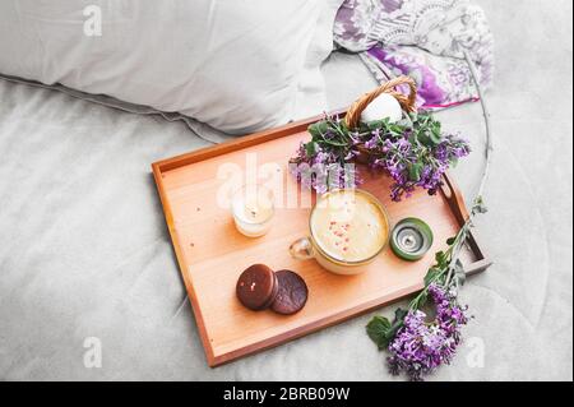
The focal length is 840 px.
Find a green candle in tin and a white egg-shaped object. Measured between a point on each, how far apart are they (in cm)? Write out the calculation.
Green candle in tin: at (411, 239), depth ≈ 109.6 cm
White egg-shaped object: at (383, 109), depth ≈ 107.3 cm
Gap across the image ≈ 17.2 cm
Depth gap = 109.6 - 107.3 = 2.3 cm
Straight-line distance = √(gap across the image² + depth gap²) = √(17.2² + 2.3²) = 17.4 cm
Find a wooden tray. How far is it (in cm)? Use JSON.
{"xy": [236, 253], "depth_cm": 107.6}
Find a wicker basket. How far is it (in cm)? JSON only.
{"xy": [376, 92], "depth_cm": 103.1}
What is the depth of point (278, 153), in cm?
114.1
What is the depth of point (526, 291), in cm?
110.0
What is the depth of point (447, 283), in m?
1.04
